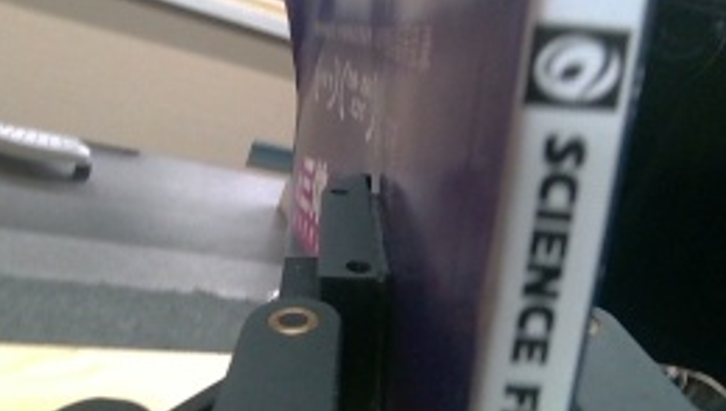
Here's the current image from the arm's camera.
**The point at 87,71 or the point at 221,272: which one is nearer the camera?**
the point at 87,71

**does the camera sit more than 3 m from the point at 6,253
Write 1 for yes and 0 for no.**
0

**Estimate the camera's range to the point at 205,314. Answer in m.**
1.49 m

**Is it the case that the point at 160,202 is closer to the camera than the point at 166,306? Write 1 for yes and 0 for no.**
0

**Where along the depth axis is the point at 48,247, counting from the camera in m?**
1.49 m

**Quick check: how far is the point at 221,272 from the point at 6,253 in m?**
0.54 m

